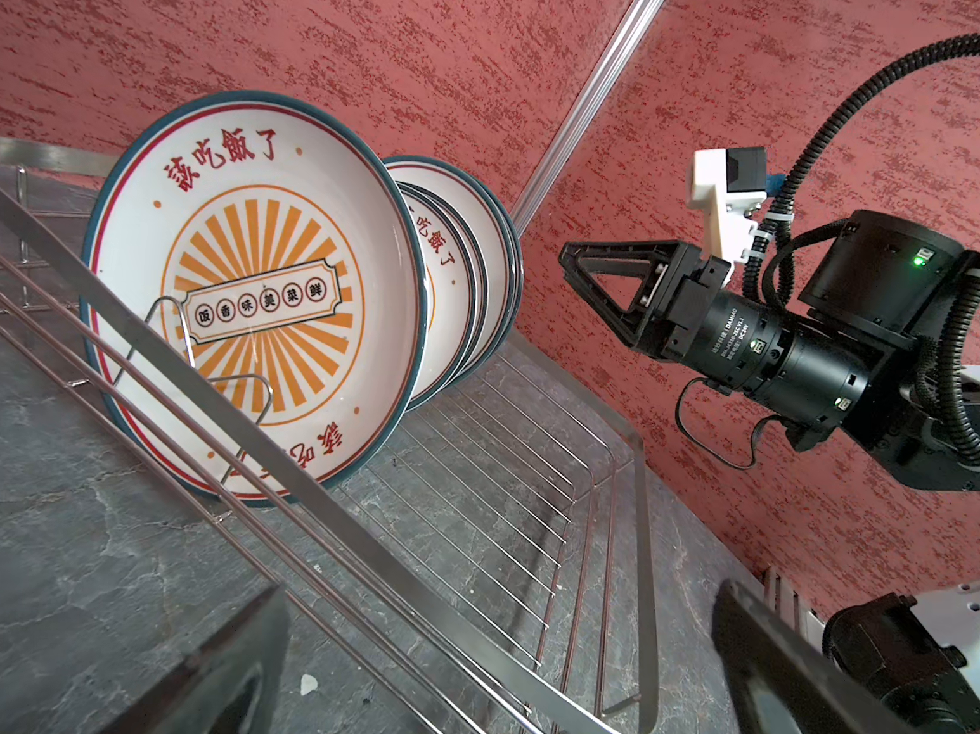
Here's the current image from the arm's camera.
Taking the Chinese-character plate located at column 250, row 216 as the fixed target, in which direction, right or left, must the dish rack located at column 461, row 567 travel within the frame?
left
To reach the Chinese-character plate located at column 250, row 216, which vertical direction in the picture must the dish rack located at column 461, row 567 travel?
up
